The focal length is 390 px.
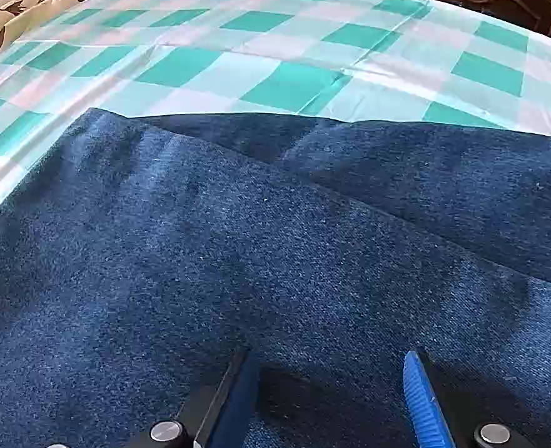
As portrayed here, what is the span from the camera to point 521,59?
297mm

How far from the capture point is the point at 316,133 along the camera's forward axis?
0.20 meters

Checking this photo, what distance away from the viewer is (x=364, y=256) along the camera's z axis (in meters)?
0.15

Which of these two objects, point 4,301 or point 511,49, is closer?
point 4,301

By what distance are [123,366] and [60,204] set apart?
102 millimetres

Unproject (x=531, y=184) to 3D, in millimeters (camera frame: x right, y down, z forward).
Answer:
(119, -22, 154)

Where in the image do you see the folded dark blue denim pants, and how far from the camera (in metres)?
[306, 251], 0.151 metres

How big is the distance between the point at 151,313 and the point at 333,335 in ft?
0.22

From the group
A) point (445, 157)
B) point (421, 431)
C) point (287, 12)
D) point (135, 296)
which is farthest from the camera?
point (287, 12)

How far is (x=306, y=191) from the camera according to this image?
0.17 m

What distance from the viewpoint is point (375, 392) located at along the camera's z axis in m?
0.11

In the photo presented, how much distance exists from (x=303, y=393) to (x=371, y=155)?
0.376ft

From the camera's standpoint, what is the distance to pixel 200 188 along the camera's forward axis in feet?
0.57

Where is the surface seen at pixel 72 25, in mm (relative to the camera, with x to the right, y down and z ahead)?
(-318, -307, 478)

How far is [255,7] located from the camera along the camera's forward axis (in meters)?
0.40

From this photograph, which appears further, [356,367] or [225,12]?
[225,12]

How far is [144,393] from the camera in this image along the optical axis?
12.1cm
